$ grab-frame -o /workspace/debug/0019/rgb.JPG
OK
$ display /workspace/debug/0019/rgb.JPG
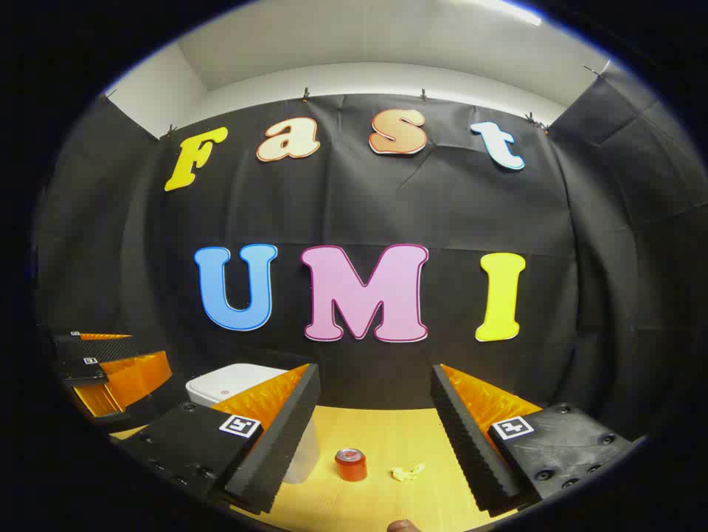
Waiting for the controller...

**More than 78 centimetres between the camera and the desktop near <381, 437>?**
no

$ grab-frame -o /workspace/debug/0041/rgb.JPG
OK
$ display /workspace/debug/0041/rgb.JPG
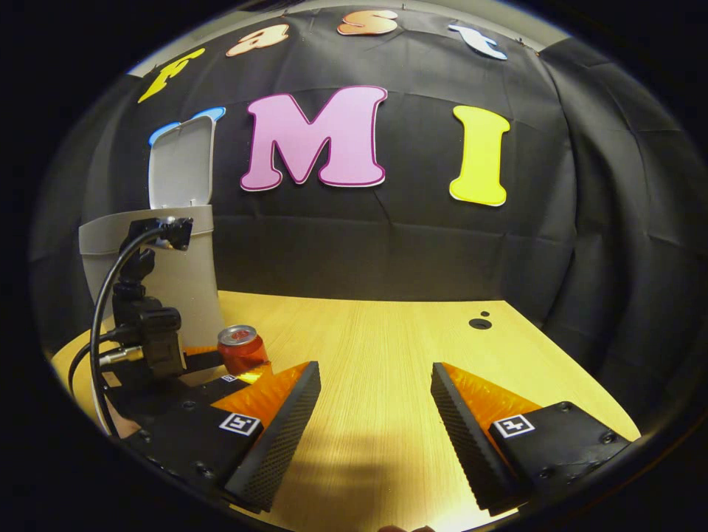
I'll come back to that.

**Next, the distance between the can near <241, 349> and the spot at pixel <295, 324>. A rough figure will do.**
around 25 centimetres

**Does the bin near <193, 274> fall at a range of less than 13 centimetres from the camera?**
no

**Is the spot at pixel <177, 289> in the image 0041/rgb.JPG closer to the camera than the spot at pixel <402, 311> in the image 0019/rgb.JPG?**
yes

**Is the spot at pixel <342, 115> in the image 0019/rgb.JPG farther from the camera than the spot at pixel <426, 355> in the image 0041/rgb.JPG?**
yes

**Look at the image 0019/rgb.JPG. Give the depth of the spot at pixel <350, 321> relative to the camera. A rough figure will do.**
around 60 centimetres

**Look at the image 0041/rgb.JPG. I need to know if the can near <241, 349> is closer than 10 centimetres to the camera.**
no

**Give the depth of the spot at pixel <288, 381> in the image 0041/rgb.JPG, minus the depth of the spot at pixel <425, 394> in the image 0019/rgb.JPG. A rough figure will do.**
-48 centimetres

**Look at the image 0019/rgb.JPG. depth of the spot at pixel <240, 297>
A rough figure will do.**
around 64 centimetres

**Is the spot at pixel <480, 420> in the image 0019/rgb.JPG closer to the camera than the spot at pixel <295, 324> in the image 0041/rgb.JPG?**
yes

